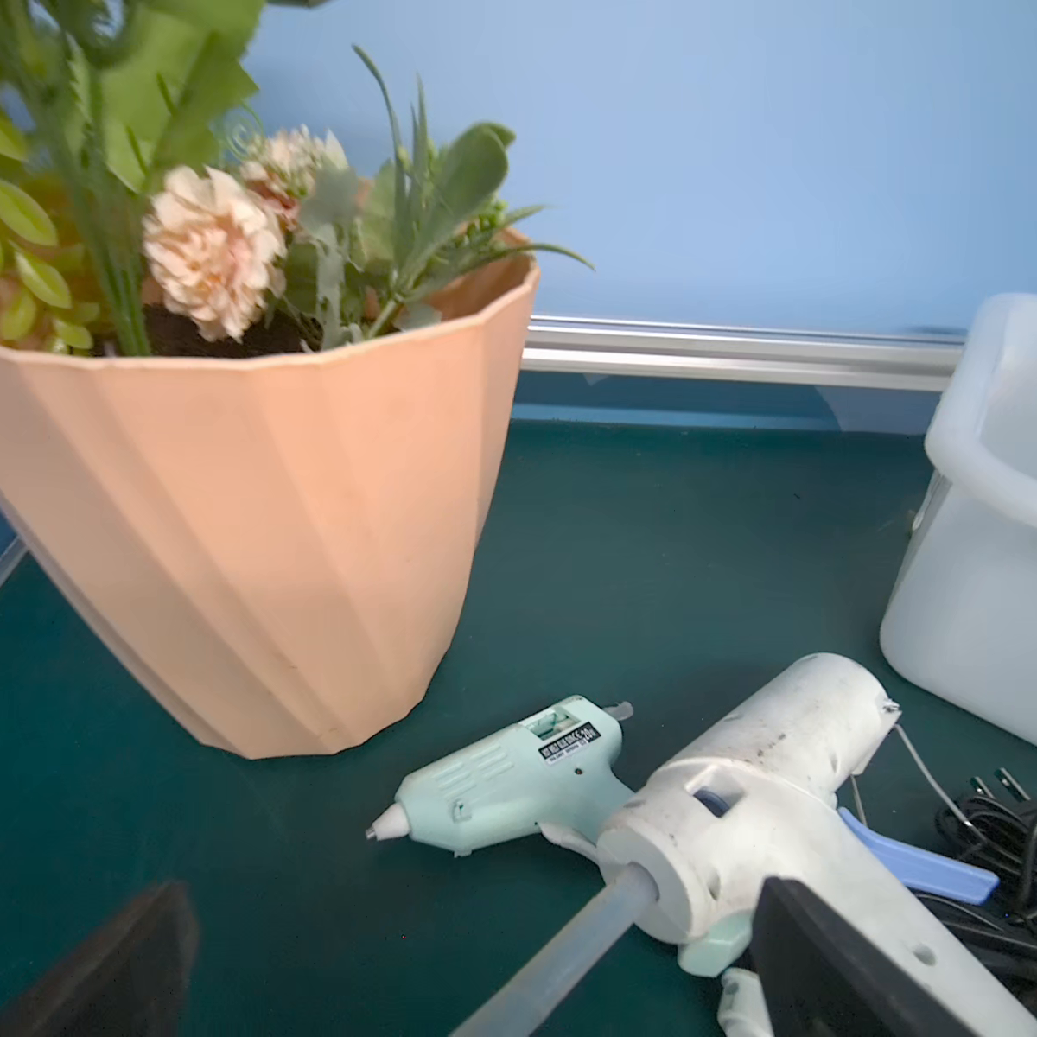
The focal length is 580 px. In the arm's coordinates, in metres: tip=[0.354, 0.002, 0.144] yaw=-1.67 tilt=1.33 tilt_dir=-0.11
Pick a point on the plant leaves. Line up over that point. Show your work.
Plant leaves: pixel (89, 107)
Where the gripper would land: below the image
Offset right in the image ≈ -0.099 m
Offset up in the image ≈ 0.133 m
Image right, in the arm's axes = (cos(yaw), sin(yaw)) = (cos(-1.67), sin(-1.67)) = (-0.099, -0.995)
Image up, in the arm's axes = (-sin(yaw), cos(yaw)) = (0.995, -0.099)
Move = offset right · image right + offset up · image up = -0.099 · (-0.099, -0.995) + 0.133 · (0.995, -0.099) = (0.142, 0.085) m
Goal = tip + move = (0.354, 0.002) + (0.142, 0.085) = (0.496, 0.087) m
Length of the move = √(0.142² + 0.085²) = 0.165 m
Lined up already (within 0.02 m)? 0.165 ≥ 0.02, so no
